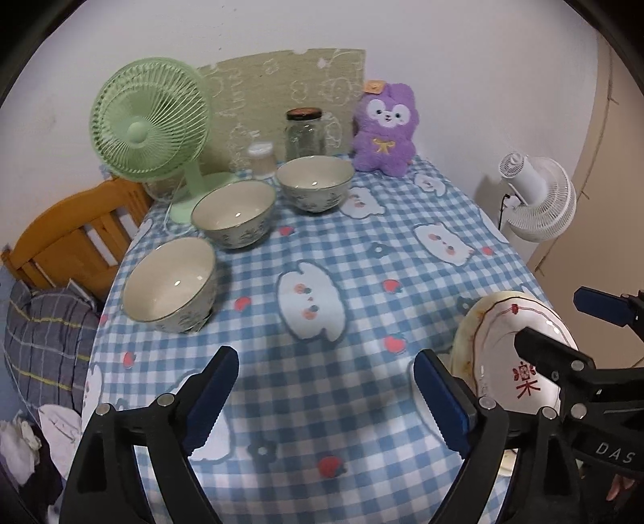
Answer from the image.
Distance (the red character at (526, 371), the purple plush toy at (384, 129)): 47.9 centimetres
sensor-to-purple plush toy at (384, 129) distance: 42.3 centimetres
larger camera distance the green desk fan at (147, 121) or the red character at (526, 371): the green desk fan
